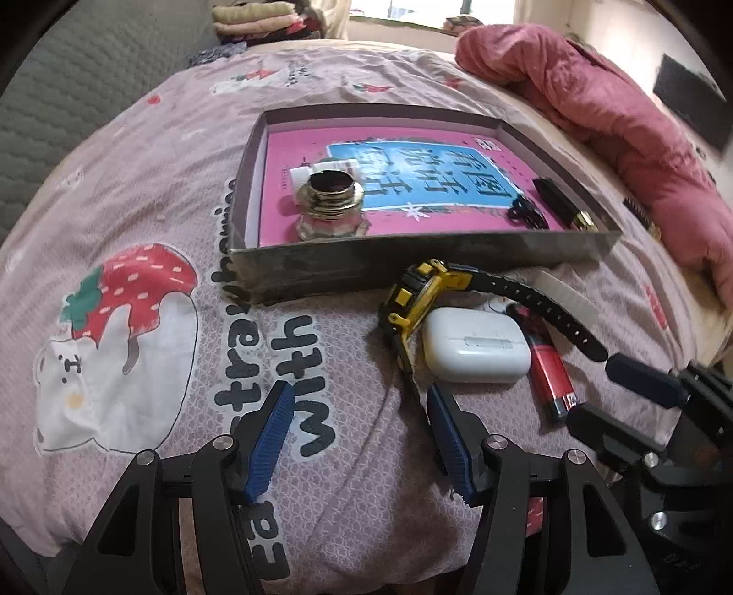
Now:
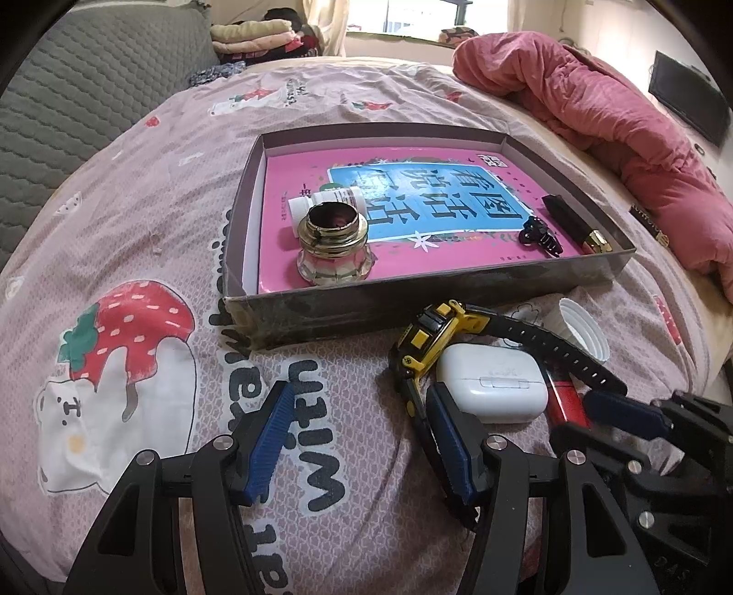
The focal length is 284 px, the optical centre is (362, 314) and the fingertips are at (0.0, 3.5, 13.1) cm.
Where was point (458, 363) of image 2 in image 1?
[443, 323]
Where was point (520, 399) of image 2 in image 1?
[504, 360]
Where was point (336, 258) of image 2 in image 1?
[333, 220]
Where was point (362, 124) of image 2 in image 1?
[361, 104]
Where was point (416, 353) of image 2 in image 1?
[401, 311]
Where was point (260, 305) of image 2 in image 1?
[262, 257]
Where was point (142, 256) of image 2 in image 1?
[146, 223]
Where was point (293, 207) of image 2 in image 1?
[294, 175]
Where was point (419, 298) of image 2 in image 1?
[408, 258]
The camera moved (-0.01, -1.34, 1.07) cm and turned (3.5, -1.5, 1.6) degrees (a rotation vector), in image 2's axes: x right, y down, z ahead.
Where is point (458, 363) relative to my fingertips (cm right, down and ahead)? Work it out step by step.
In image 1: (443, 323)
Lens distortion: too large to triangulate
Depth by eye ≈ 12.7 cm
Right of the camera ≈ 4.5 cm
Down from the camera ≈ 2.3 cm
From the fingertips = (right, down, depth) - fingertips = (4.5, 2.3, 12.7) - (0.0, 3.5, 13.1) = (4.5, -1.2, -0.4) cm
Is that point where the fingertips would close? maybe
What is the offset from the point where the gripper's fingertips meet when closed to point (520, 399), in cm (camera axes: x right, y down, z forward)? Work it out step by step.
In image 1: (504, 360)
Lens distortion: too large to triangulate
Depth by eye ≈ 11.3 cm
Right of the camera ≈ 7.4 cm
Down from the camera ≈ 4.0 cm
From the fingertips = (right, down, depth) - fingertips = (7.4, 4.0, 11.3) - (0.0, 3.5, 13.1) = (7.4, 0.5, -1.8) cm
Is that point where the fingertips would close? no
